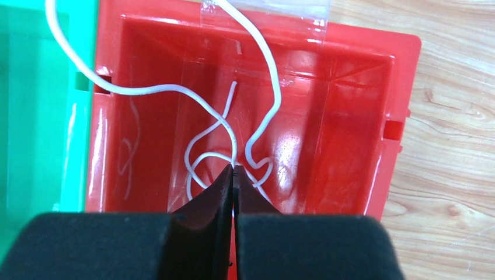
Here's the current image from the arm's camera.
**Is the strip of image to the left of the red rectangular bin at pixel (x=330, y=138) wider than the strip to its right?**
Yes

**Splitting the photo down the middle, which half would be safe to throw away if the part of the red rectangular bin at pixel (x=330, y=138) is needed, right or left?**
Left

